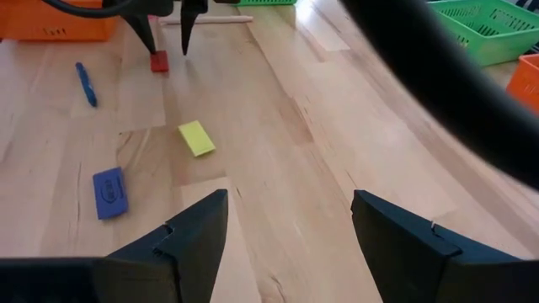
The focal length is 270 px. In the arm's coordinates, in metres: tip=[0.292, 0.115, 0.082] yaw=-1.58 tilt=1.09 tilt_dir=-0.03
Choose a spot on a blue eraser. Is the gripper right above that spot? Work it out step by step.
Blue eraser: at (109, 188)
Spot straight below the gripper: (277, 280)
Error right in the image: about -0.133 m
Error up in the image: about 0.064 m
Image right, in the arm's axes = (cos(yaw), sin(yaw)) = (cos(-1.58), sin(-1.58)) = (-0.009, -1.000)
Image up, in the arm's axes = (-sin(yaw), cos(yaw)) = (1.000, -0.009)
Move = error right * image right + error up * image up = -0.133 * (-0.009, -1.000) + 0.064 * (1.000, -0.009) = (0.065, 0.132) m
Goal = tip + move = (0.292, 0.115) + (0.065, 0.132) = (0.357, 0.247) m
Distance to move = sqrt(0.065^2 + 0.132^2) = 0.147 m
Lined up (within 0.02 m)? 0.147 >= 0.02, so no
